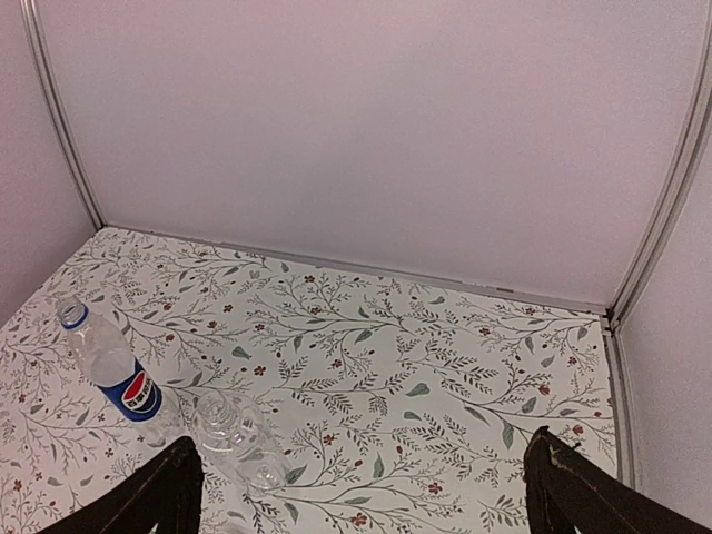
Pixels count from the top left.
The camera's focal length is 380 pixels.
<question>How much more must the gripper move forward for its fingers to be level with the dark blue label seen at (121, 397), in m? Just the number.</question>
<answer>0.179</answer>
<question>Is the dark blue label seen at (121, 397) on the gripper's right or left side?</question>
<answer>left</answer>
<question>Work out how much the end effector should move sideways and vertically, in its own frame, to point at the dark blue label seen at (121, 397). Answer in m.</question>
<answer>left: 0.250, down: 0.181</answer>
